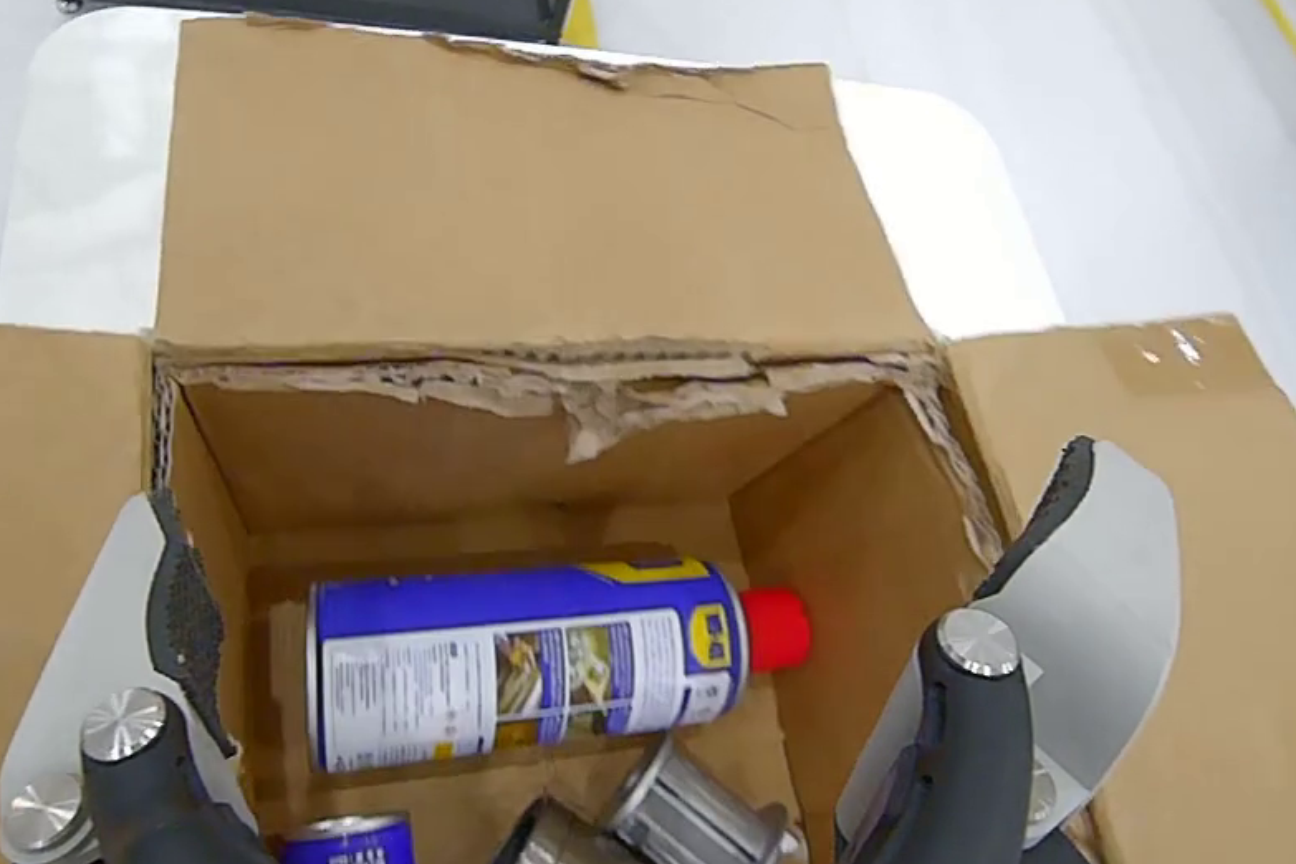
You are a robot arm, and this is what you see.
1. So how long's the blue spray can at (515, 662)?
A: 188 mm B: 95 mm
A
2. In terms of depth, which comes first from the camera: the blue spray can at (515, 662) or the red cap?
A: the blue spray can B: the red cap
A
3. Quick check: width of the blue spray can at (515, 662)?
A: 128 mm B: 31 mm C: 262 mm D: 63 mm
D
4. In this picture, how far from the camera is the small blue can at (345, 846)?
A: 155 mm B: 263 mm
B
